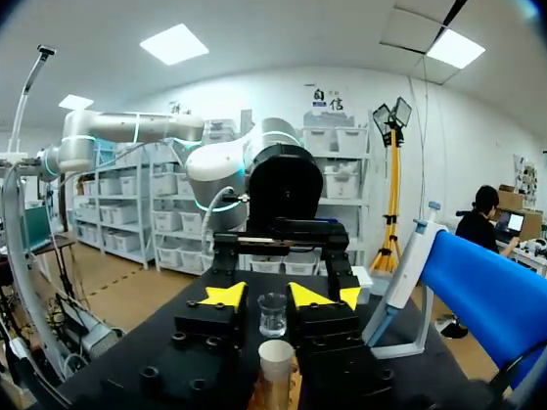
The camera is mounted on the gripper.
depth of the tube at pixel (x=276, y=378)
0.3 ft
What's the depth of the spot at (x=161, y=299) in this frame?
5.3 ft
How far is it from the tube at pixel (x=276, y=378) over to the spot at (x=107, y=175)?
12.6 ft
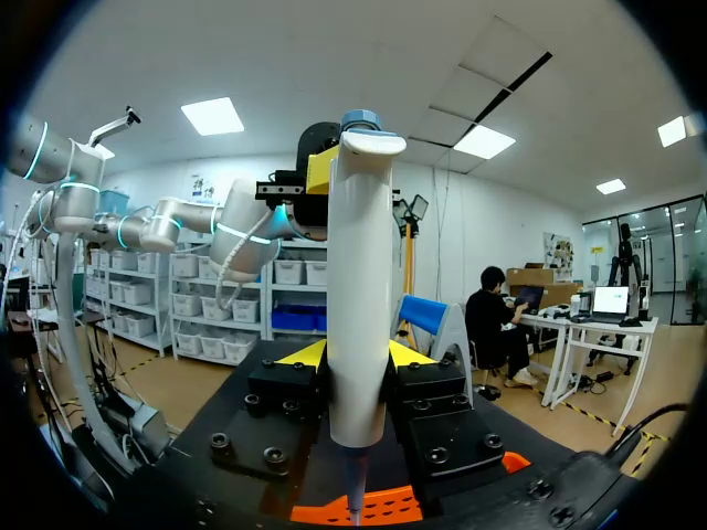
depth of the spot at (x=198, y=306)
6.8 ft
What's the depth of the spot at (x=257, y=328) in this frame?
6.8 ft
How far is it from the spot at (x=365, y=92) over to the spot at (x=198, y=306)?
8.9 ft
